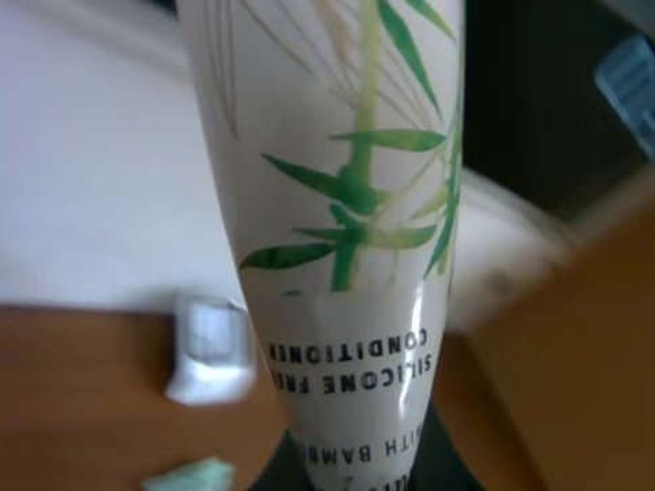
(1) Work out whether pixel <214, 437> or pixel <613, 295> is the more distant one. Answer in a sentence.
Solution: Ranking pixel <214, 437> and pixel <613, 295> by depth, the farther comes out as pixel <613, 295>.
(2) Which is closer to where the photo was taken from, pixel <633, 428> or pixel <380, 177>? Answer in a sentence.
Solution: Between pixel <633, 428> and pixel <380, 177>, the lens is nearest to pixel <380, 177>.
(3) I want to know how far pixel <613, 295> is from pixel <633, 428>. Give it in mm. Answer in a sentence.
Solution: Measured in 3D, the distance from pixel <613, 295> to pixel <633, 428> is 253 mm.
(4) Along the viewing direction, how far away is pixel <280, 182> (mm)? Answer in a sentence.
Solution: From the lens, pixel <280, 182> is about 69 mm away.
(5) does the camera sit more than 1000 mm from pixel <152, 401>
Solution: nope
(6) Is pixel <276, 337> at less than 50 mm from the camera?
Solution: nope
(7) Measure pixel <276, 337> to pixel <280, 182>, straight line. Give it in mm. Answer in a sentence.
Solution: The direct distance between pixel <276, 337> and pixel <280, 182> works out to 25 mm.
